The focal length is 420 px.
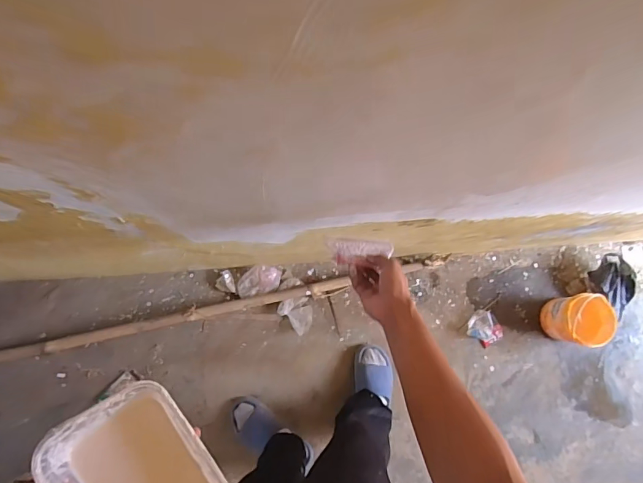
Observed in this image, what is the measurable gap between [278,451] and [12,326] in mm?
859

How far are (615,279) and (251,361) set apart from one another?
45.28 inches

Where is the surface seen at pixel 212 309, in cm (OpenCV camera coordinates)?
(-32.7, 20.4, 125.8)

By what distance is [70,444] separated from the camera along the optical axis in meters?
0.378

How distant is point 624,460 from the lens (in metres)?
1.299

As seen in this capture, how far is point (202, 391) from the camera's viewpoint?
1257mm

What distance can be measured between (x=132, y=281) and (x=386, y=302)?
986 mm

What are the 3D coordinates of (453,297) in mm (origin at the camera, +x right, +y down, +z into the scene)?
(431, 183, 1365)

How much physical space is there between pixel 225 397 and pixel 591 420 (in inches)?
44.80

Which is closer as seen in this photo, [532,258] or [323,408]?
[323,408]

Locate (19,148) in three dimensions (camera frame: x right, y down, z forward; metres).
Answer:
(-0.269, -0.083, 0.374)

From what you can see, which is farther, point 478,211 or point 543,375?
point 543,375

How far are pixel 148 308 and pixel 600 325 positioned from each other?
1343 mm

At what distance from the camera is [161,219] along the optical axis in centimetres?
65.3

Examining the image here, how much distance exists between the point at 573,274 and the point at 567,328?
22.0cm

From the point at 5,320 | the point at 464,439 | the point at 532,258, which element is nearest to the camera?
the point at 464,439

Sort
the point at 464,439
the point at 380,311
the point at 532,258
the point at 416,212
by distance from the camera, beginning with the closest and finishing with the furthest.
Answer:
the point at 464,439, the point at 380,311, the point at 416,212, the point at 532,258

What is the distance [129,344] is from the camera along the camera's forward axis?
1255 millimetres

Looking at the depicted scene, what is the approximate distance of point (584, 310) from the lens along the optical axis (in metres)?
1.209

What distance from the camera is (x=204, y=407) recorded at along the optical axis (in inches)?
48.96

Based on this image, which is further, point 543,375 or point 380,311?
point 543,375

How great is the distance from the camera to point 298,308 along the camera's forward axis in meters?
1.318

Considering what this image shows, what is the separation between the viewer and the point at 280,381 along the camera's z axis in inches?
50.42
